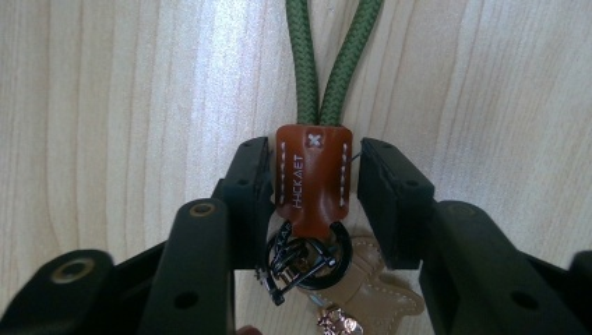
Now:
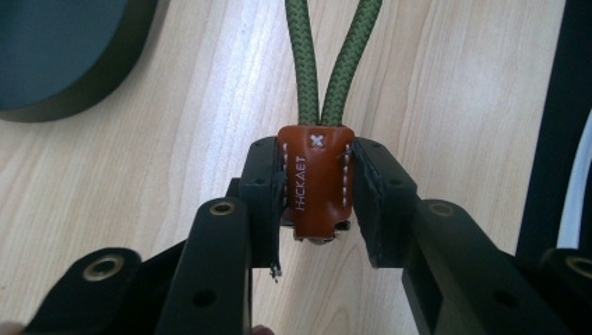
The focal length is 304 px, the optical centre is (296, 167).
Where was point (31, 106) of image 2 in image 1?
out of view
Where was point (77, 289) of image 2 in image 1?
on the gripper
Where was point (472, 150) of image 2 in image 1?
[564, 140]
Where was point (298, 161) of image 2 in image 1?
moved
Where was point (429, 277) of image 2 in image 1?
on the gripper
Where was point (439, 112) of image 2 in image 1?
[509, 74]
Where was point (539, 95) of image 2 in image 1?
out of view
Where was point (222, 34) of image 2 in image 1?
out of view
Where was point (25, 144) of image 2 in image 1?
out of view
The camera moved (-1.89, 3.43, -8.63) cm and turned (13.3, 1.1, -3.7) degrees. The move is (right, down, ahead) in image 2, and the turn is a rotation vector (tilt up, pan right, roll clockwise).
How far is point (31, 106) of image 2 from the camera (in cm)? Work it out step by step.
Match in image 1: out of view, so can't triangulate
Depth ≈ 17.1 cm
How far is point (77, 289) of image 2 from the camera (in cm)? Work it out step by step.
Match in image 1: it moves with the camera, so can't triangulate
Depth ≈ 5.4 cm
